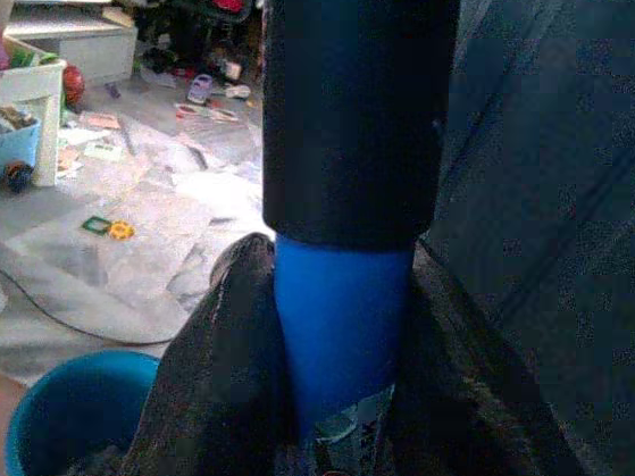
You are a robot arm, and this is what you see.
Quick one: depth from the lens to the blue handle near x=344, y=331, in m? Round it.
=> Somewhere near 0.06 metres.
